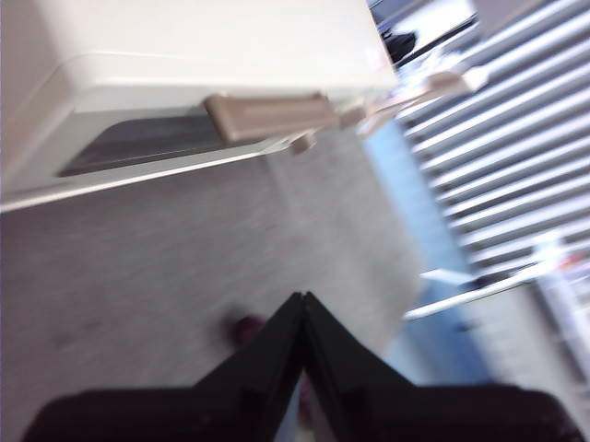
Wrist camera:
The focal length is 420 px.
The end effector points straight at the beige handle after shifting 20 mm to the left and 41 mm up.
Along the tool axis, the beige handle sits beyond the tool tip by 173 mm.
